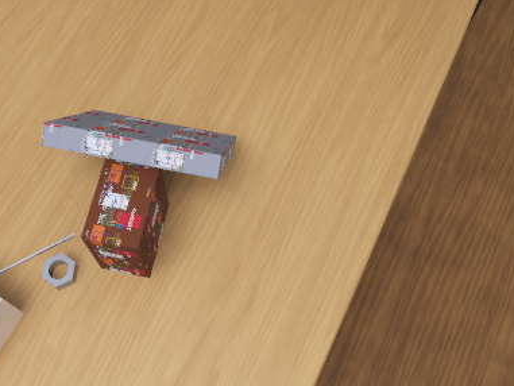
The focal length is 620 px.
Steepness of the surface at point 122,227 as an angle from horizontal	0°
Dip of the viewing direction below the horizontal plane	68°
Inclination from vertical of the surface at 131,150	55°
